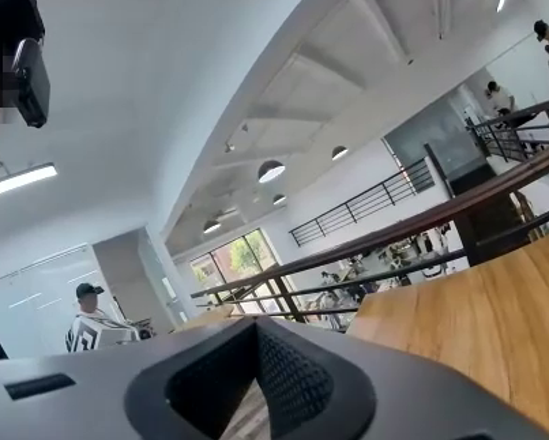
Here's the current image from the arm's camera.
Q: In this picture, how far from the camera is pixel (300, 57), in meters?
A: about 2.997 meters
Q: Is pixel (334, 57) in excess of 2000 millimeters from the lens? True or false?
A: true
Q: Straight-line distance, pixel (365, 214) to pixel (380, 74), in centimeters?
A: about 405.3 centimeters
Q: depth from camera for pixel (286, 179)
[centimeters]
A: about 762.4 centimeters
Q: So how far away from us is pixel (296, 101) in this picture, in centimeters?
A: about 429.9 centimeters
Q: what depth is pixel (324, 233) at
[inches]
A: about 291.8 inches
